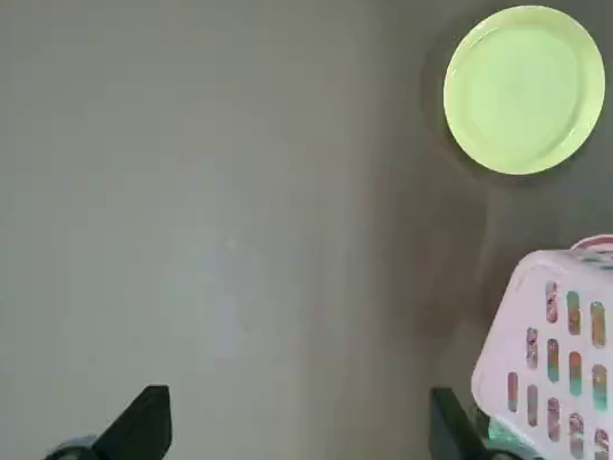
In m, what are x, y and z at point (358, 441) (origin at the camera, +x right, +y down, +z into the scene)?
(0.071, 0.288, 0.583)

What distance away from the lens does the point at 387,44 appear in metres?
0.52

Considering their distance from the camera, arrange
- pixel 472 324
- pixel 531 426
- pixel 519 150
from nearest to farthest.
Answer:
1. pixel 531 426
2. pixel 519 150
3. pixel 472 324

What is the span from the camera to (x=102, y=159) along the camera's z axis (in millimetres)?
549

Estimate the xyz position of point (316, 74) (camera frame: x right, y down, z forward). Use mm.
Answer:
(13, -182, 526)

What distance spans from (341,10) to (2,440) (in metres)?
0.71

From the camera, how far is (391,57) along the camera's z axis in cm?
52.0

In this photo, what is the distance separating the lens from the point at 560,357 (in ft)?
1.03

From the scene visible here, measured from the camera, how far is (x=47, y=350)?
58.4 centimetres

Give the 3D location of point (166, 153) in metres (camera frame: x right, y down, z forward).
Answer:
(-0.168, -0.091, 0.545)

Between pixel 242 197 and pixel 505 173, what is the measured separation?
32.2cm

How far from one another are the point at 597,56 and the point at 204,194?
487 millimetres

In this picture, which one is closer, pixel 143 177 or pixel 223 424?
pixel 143 177

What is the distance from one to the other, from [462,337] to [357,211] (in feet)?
0.70

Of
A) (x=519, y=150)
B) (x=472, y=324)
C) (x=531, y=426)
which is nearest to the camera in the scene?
(x=531, y=426)

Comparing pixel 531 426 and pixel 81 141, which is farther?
pixel 81 141

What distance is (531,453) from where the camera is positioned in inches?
14.44

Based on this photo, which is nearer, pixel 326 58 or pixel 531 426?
pixel 531 426

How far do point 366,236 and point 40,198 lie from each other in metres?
0.41

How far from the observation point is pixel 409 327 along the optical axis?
0.56 meters

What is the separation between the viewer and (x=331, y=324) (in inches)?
22.22

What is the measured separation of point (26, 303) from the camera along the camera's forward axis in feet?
1.89

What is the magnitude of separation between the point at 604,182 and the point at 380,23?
33.4cm
